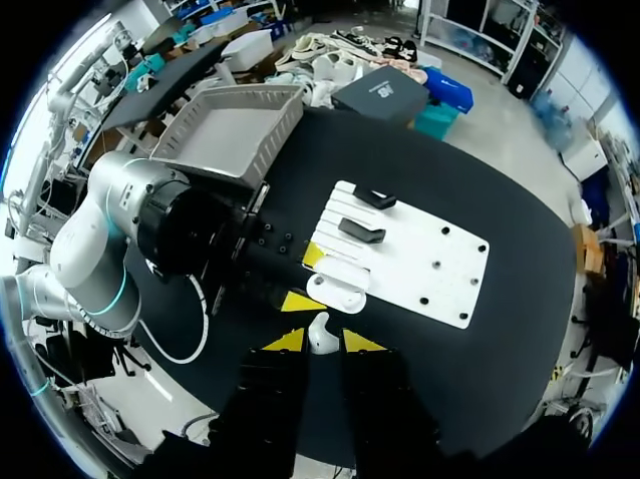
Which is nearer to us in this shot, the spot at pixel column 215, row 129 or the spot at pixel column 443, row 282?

The spot at pixel column 443, row 282

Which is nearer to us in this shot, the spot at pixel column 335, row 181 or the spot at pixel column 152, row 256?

The spot at pixel column 152, row 256

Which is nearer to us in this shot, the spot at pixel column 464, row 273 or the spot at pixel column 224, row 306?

The spot at pixel column 464, row 273

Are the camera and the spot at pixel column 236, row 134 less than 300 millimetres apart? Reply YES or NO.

NO

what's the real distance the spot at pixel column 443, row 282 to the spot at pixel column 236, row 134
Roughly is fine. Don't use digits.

Five hundred thirty-two millimetres

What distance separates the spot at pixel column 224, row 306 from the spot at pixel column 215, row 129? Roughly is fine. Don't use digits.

Four hundred forty-two millimetres

